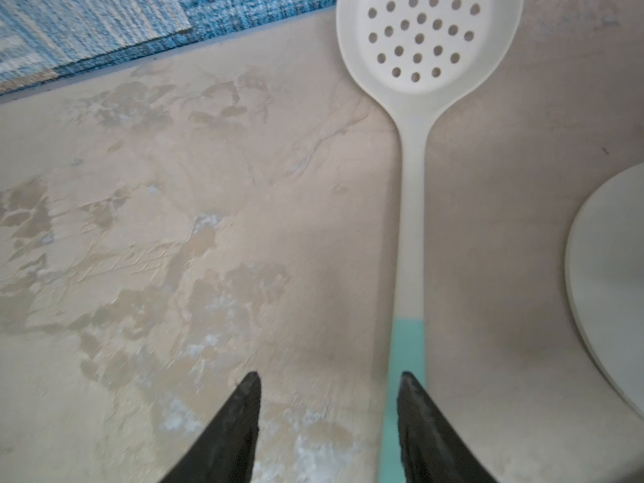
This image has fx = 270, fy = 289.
### Say whether the spot at pixel 145,403 is located less than 9 inches from the camera that shot this. (Y/N)
Y

### How distant is the spot at pixel 292,85 from the spot at pixel 145,403?
Around 8.2 inches, point to point.

### Pick the nearer of the spot at pixel 492,106 and the spot at pixel 625,466.
It's the spot at pixel 625,466.

### Can you tell how far the spot at pixel 354,70 is from the camera?
I'd estimate 6.8 inches.

### The spot at pixel 284,316 — depth?
Looks like 6.0 inches.

### does the spot at pixel 283,173 sit further than 5.2 inches away from the lens
(Y/N)
Y

### Could you estimate how far the spot at pixel 292,85 is from the camera?
Roughly 7.8 inches from the viewpoint.

